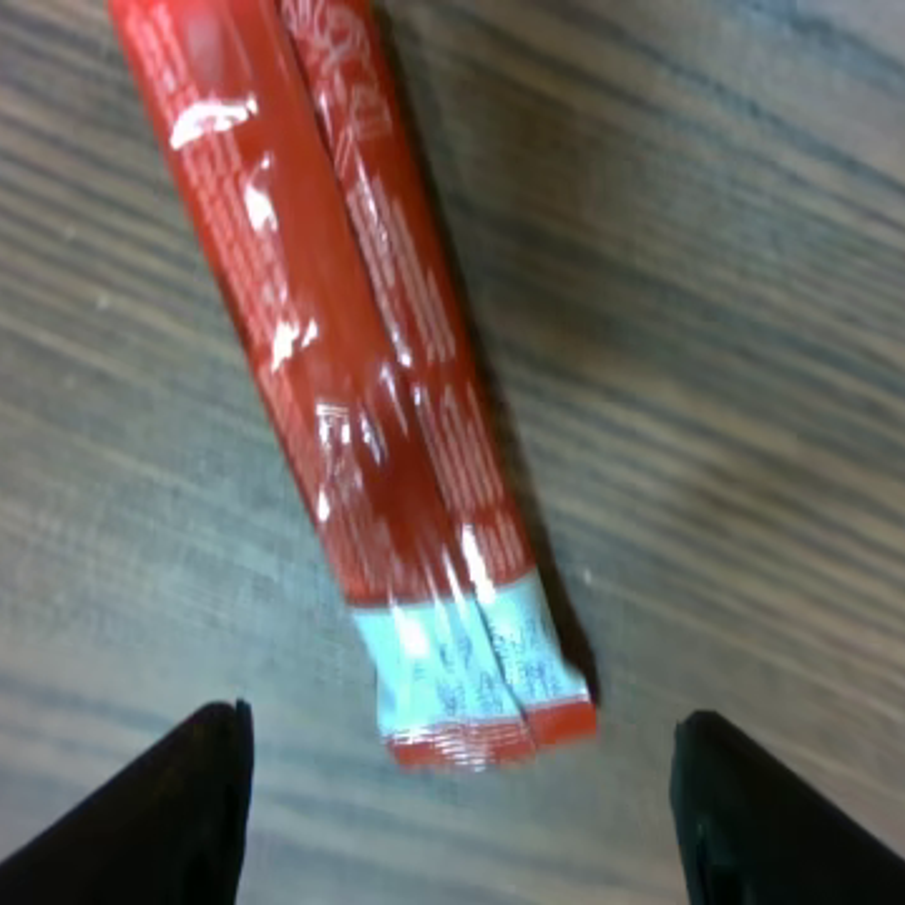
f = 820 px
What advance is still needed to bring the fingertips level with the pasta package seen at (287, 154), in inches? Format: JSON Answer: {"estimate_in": 1}
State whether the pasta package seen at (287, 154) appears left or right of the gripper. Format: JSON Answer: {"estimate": "left"}
